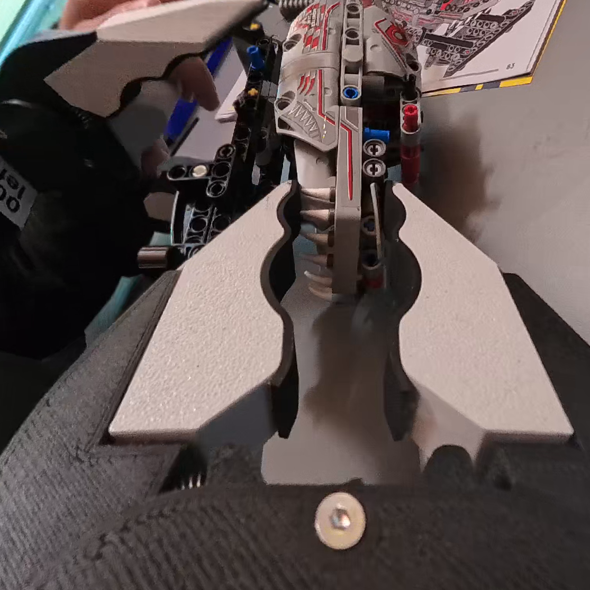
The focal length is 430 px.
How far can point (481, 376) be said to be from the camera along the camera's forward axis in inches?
2.81

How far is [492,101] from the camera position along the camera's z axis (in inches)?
6.44

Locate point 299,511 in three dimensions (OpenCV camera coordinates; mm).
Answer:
(1, 25, 56)

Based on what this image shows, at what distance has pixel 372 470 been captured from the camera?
161 millimetres

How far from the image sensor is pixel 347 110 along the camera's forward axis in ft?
0.442

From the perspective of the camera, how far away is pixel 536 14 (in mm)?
157

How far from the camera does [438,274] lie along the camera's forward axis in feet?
0.296

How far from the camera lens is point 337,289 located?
143mm

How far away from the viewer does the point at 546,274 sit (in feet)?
0.418

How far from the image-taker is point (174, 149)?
56.3 cm

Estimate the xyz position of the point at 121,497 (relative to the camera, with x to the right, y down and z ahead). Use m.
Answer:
(-0.022, 0.025, 0.063)

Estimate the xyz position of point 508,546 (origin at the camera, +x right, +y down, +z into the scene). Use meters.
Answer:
(0.024, 0.027, 0.051)
